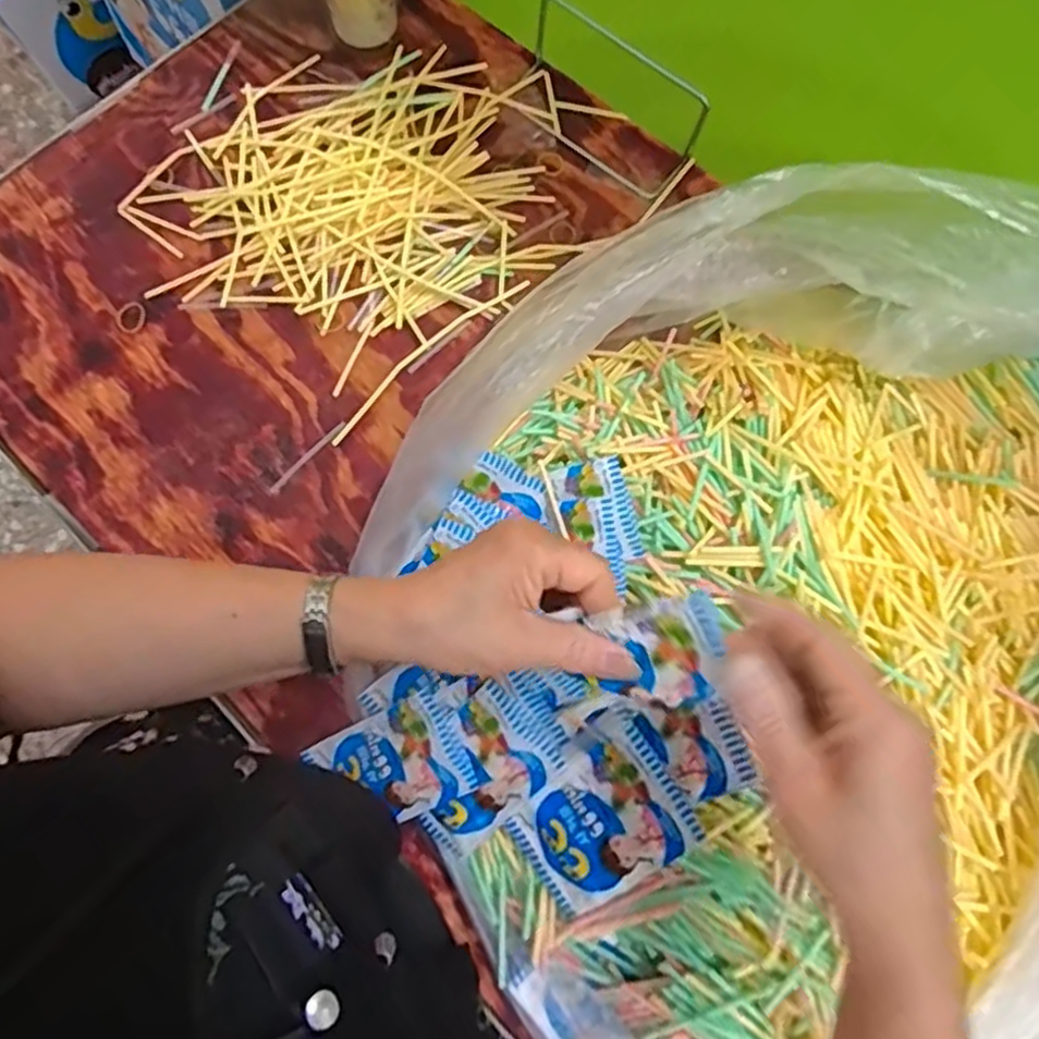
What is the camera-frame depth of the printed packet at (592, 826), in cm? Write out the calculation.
Edge pixels: (540, 878), (669, 778)
Physical size across the view ≈ 9.2 cm
Size in the image = √((669 − 540)² + (878 − 778)²) = 163 px
Focal length ≈ 760 px
Depth = focal length × physical size ÷ size in the image = 760 × 9.2 ÷ 163 = 42.9 cm
